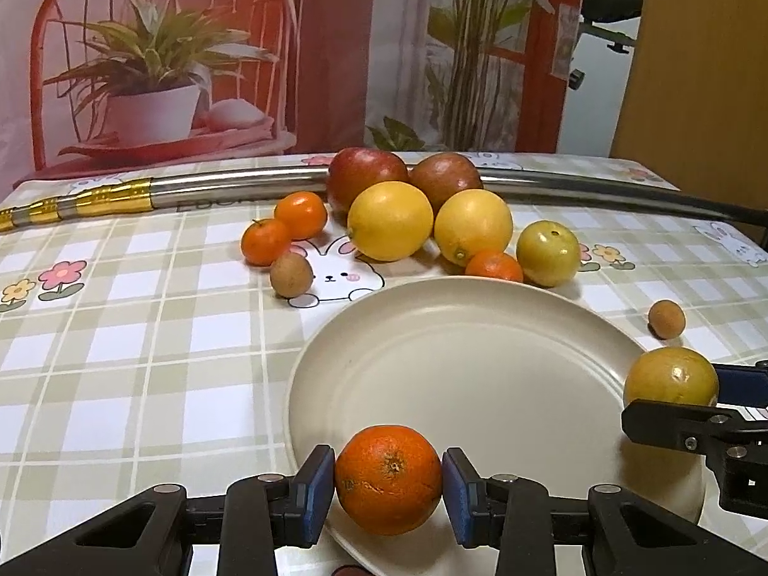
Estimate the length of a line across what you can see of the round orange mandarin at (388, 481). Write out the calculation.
Real size ≈ 3.6 cm
Opposite edges: (388, 425), (388, 535)
Size in pixels = 535 − 425 = 110 px
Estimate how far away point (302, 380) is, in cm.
20.9
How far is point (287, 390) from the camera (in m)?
0.20
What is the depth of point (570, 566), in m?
0.16
